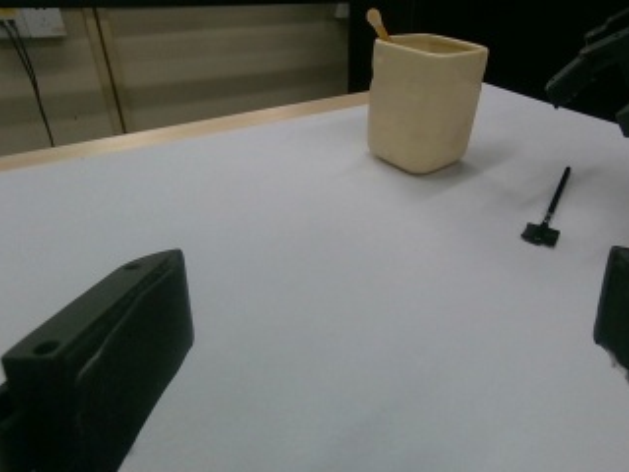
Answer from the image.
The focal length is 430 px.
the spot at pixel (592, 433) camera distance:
18.5 cm.
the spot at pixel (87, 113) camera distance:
136.2 cm.
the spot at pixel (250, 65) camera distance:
160.2 cm.
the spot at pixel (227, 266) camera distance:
28.4 cm.
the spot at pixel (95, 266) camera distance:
28.1 cm.
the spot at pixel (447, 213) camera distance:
34.4 cm.
